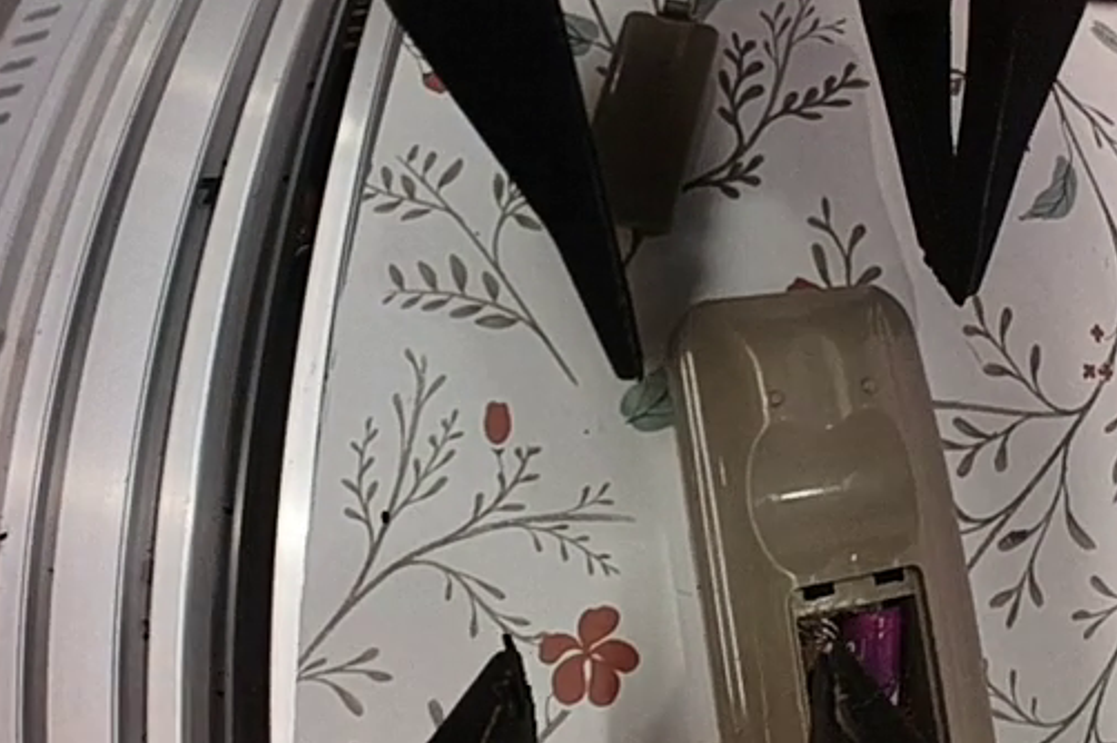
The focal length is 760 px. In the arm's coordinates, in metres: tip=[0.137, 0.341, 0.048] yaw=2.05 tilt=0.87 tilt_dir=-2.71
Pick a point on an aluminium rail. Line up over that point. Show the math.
Aluminium rail: at (145, 319)
Where the gripper would land: (658, 663)
Offset right in the image: about -0.118 m
Offset up in the image: about 0.067 m
Image right, in the arm's axes = (cos(yaw), sin(yaw)) = (cos(2.05), sin(2.05)) = (-0.461, 0.887)
Image up, in the arm's axes = (-sin(yaw), cos(yaw)) = (-0.887, -0.461)
Move = offset right * image right + offset up * image up = -0.118 * (-0.461, 0.887) + 0.067 * (-0.887, -0.461) = (-0.005, -0.136) m
Goal = tip + move = (0.137, 0.341) + (-0.005, -0.136) = (0.132, 0.205) m
Length of the move = sqrt((-0.005)^2 + (-0.136)^2) = 0.136 m
Lined up already (within 0.02 m)? 0.136 >= 0.02, so no
